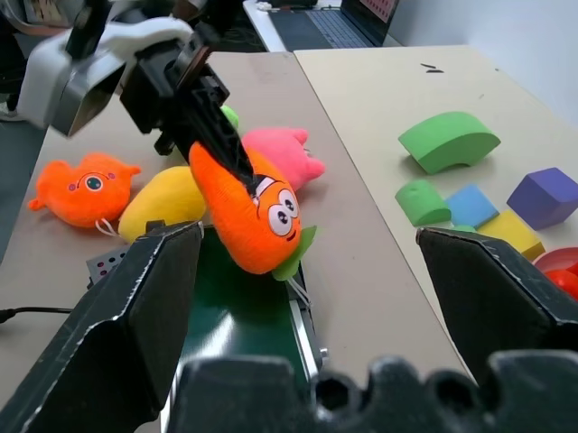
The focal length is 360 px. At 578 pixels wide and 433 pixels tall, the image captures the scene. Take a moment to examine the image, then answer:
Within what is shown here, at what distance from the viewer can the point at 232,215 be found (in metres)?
0.22

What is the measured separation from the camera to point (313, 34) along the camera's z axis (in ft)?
3.43

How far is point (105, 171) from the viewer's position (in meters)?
0.37

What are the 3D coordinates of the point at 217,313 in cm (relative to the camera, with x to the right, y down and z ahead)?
(-4.6, 6.9, 25.0)

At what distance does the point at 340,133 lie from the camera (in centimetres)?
52.4

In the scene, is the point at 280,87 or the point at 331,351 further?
the point at 280,87

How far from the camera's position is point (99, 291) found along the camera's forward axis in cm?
6.2

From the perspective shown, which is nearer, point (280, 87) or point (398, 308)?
point (398, 308)

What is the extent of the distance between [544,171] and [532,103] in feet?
0.99

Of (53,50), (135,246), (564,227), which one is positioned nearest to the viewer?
(135,246)

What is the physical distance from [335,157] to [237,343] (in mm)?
313

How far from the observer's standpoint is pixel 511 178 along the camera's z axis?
0.47 metres

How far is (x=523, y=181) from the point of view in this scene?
411 mm

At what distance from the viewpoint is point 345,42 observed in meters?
1.01

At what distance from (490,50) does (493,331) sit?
2.783ft

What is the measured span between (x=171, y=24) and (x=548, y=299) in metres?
0.23

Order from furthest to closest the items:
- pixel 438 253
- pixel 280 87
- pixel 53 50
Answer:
pixel 280 87 > pixel 53 50 > pixel 438 253

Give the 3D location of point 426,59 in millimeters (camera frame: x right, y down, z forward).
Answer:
(294, -319, 732)

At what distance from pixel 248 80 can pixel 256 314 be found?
1.532 feet

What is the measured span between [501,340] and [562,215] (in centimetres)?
43.7

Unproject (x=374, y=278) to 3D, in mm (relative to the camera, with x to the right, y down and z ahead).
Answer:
(90, 63, 355)

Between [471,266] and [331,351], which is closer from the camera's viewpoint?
[471,266]

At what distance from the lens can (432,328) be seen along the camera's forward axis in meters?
0.32
